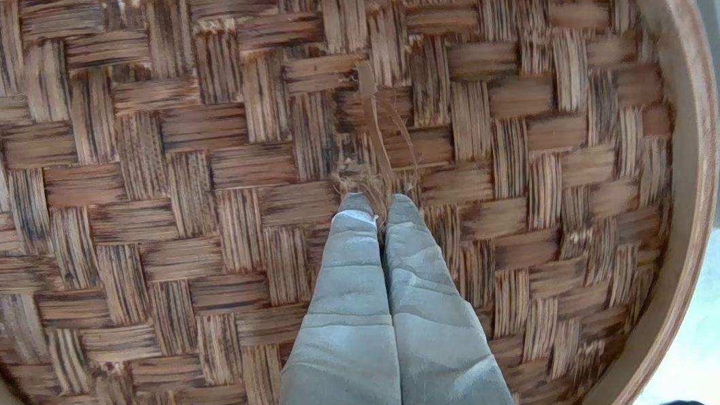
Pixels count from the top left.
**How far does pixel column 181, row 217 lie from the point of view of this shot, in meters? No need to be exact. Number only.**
0.16

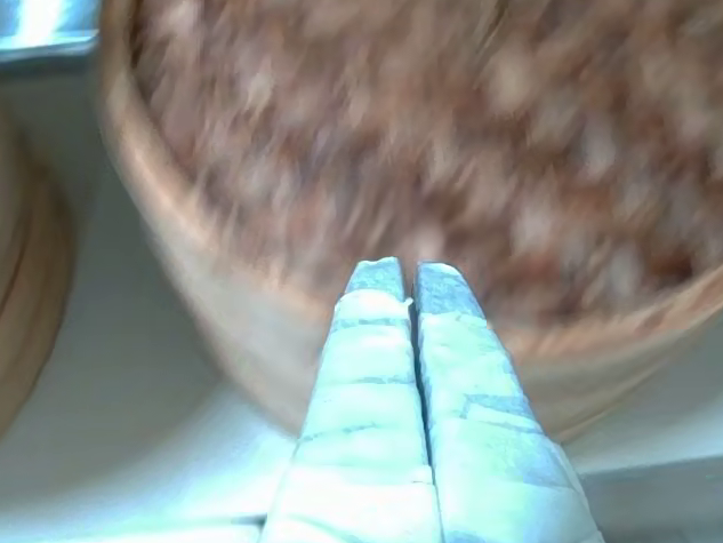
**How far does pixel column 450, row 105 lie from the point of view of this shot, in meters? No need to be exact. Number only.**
0.26

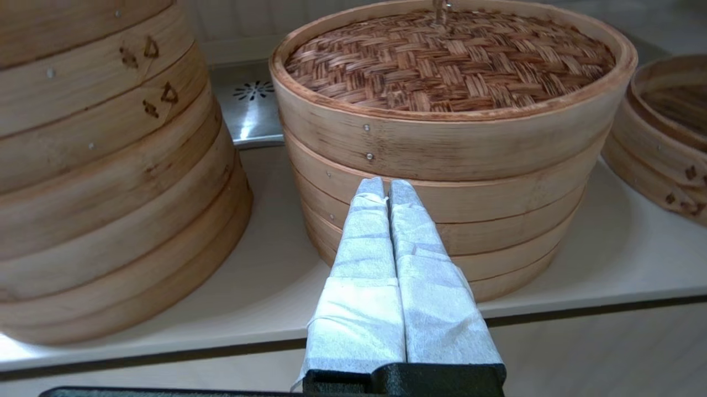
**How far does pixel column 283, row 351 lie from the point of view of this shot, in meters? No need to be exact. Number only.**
0.32

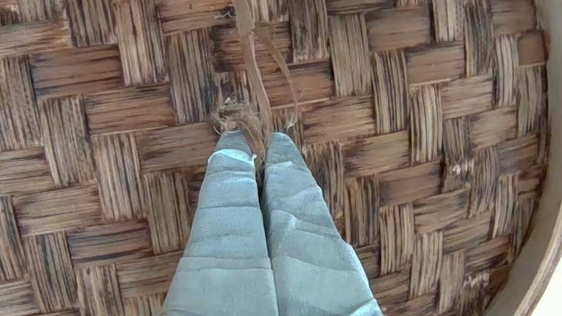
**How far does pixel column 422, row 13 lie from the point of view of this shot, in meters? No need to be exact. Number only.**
0.19

